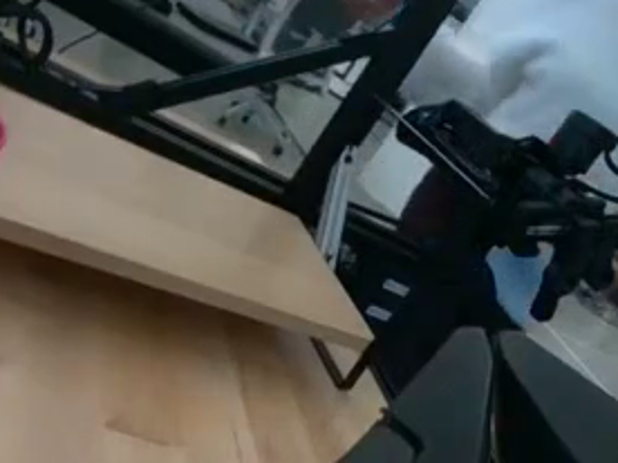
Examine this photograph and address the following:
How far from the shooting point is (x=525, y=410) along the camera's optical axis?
0.08m

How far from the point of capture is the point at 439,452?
0.07 meters

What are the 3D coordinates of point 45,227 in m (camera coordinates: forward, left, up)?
(0.380, 0.127, 0.002)

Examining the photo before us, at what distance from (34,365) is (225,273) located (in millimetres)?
132

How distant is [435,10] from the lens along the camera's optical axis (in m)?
0.75

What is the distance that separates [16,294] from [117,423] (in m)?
0.08

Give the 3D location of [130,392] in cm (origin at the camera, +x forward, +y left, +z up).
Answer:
(34.6, 7.9, -7.3)

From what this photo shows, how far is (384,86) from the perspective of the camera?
0.78m

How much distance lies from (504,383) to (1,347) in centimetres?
28.8

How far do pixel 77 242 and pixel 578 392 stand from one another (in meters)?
0.34

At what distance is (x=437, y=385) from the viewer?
0.08 meters

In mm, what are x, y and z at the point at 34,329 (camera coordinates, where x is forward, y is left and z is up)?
(345, 120, -44)

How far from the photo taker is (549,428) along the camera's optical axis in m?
0.07

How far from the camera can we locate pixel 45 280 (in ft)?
1.26

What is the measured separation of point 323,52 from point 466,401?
0.73 metres

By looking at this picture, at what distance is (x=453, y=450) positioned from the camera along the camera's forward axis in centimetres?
6.6

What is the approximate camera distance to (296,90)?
791 mm
